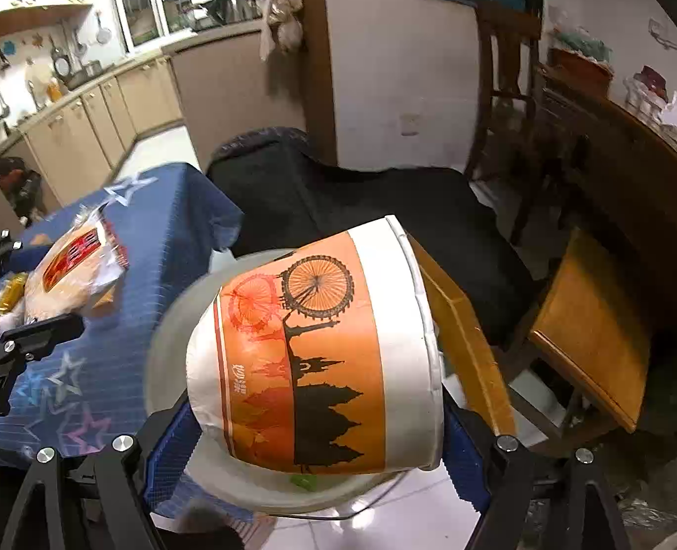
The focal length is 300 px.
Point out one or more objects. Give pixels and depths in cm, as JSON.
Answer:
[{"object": "crushed orange-and-white paper cup", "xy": [316, 356], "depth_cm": 9.6}, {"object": "black-covered seat", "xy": [365, 198], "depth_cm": 101.8}, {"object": "bucket", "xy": [168, 356], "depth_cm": 25.7}]

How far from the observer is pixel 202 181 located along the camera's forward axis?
581 millimetres

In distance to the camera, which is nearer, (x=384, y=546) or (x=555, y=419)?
(x=384, y=546)

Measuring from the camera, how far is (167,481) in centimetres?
6.3

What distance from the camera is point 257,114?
1.17 m

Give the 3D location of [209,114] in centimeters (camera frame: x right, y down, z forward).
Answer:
(-53.2, -70.0, 108.9)

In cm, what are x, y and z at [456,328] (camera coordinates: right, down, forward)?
(10.5, 4.6, 25.4)

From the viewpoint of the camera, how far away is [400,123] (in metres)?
1.10

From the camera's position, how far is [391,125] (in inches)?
43.25

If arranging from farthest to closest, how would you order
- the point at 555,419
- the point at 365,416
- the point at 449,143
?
1. the point at 449,143
2. the point at 555,419
3. the point at 365,416

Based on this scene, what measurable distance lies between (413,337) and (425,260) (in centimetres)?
22.7

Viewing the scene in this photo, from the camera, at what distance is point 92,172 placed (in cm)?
138.1

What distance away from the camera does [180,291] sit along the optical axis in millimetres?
373

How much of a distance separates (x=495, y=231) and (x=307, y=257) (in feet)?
3.27

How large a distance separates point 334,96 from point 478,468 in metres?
1.12

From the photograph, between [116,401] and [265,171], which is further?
[265,171]

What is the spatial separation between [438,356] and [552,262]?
935 millimetres

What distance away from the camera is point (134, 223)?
41.6 centimetres
